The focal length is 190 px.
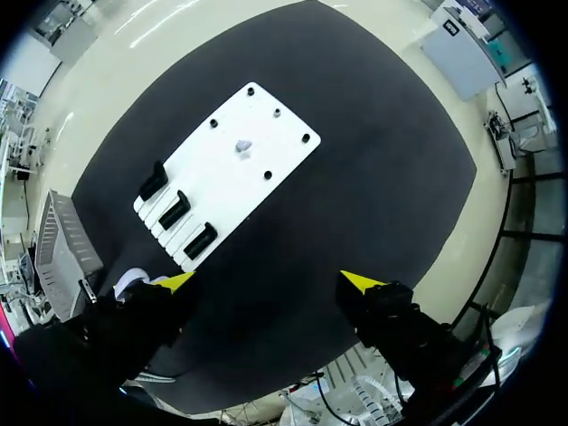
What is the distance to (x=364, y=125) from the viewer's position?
0.948 ft

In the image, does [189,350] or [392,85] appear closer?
[189,350]

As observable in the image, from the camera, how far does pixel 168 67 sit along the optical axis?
25.8 cm

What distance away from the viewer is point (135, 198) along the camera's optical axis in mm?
262

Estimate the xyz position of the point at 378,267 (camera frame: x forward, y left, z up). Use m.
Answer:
(0.295, -0.165, -0.095)

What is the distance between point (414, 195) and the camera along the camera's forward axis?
0.980 feet

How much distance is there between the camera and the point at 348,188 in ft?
0.944

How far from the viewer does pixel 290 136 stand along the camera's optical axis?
27.3cm

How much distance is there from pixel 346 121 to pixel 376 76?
159 mm

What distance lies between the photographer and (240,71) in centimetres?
27.1

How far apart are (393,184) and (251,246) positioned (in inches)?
10.26

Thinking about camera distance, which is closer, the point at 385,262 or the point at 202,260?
the point at 202,260

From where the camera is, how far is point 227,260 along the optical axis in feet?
0.903

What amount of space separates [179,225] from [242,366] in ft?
0.973

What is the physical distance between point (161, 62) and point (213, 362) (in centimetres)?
62.3

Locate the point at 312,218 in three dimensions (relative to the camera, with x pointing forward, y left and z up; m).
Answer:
(0.284, -0.042, -0.008)

